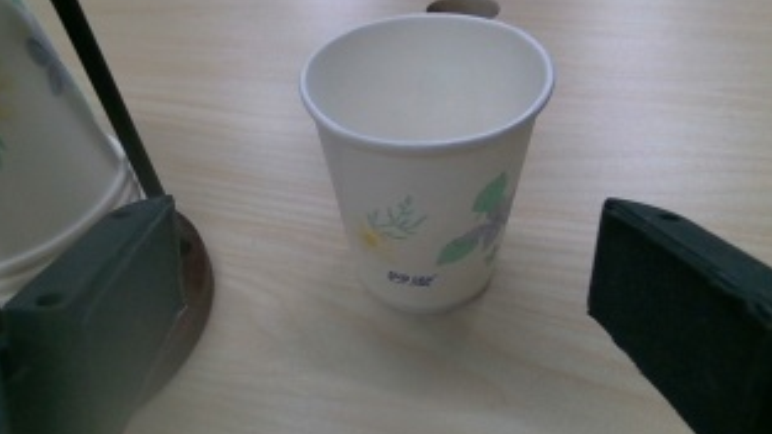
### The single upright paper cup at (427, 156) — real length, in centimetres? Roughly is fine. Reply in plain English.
The longest side of the single upright paper cup at (427, 156) is approximately 10 centimetres.

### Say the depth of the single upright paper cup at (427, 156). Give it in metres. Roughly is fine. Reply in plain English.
The camera sees the single upright paper cup at (427, 156) at a depth of 0.13 metres.

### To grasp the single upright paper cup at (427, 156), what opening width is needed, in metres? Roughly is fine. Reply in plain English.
To fit around the single upright paper cup at (427, 156), the fingers should spread 0.06 metres.

